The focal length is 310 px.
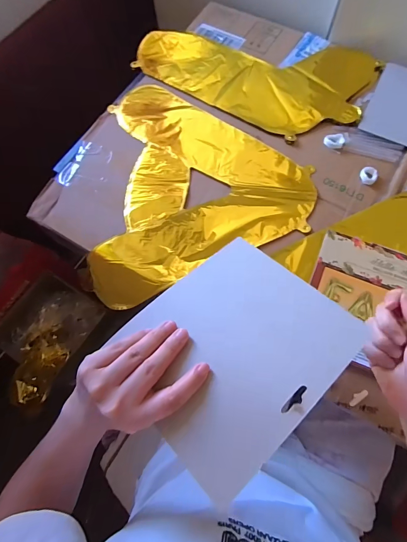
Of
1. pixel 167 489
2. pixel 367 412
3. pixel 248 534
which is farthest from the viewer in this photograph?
pixel 167 489

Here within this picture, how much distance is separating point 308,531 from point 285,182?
460mm

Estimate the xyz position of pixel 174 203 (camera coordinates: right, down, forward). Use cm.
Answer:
(-4.5, -10.6, 48.4)

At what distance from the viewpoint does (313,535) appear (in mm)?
360

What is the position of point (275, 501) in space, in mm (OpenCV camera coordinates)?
(92, 295, 397)

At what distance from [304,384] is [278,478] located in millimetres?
283

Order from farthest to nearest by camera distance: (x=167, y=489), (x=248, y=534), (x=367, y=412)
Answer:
(x=167, y=489) > (x=367, y=412) > (x=248, y=534)

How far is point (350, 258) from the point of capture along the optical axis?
432mm

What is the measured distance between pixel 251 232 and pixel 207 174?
0.396 feet

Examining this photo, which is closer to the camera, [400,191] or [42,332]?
[400,191]

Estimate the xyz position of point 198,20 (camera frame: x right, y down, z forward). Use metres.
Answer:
(-0.010, -0.522, 0.648)

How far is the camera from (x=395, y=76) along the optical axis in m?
0.552

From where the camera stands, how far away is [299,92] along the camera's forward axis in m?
0.538

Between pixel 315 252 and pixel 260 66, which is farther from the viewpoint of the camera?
pixel 260 66

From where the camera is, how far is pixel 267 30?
618 mm

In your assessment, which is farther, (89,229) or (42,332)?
(42,332)

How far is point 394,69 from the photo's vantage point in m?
0.558

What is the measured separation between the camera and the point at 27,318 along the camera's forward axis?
3.211 feet

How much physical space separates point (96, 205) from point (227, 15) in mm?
501

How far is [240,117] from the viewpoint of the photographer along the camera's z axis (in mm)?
529

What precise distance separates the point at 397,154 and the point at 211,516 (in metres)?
0.563

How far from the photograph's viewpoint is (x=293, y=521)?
14.72 inches

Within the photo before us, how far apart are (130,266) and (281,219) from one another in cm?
23.6
